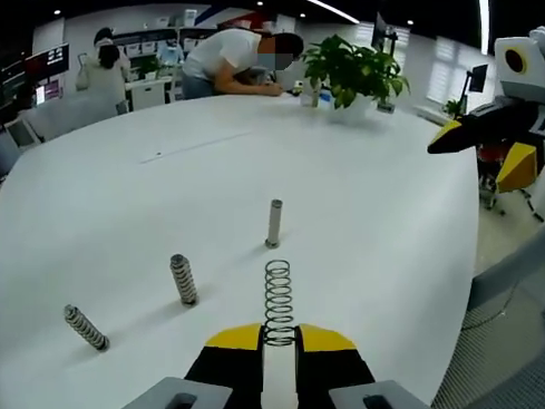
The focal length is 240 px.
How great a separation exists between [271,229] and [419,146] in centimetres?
76.1

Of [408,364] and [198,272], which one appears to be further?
[198,272]

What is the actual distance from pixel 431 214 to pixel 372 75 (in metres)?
0.53

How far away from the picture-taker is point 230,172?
0.41 meters

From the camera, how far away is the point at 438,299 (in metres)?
0.20

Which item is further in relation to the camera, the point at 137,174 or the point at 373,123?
the point at 373,123

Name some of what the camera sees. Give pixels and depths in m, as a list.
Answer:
- bare pin (273,224): 0.246 m

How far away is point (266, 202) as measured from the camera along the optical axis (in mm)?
335

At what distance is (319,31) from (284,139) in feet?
22.91

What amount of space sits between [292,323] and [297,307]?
1.9 centimetres

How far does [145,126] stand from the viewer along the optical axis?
64.1cm

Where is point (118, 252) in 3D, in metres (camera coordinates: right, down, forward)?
(-0.182, 0.053, 0.231)

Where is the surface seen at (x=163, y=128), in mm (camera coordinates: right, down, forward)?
(-320, -224, 614)

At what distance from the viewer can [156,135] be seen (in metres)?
0.56

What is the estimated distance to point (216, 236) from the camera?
269 mm

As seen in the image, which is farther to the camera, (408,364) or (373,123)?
(373,123)

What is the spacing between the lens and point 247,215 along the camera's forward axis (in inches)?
12.10

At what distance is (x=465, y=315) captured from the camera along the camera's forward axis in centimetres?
19.1
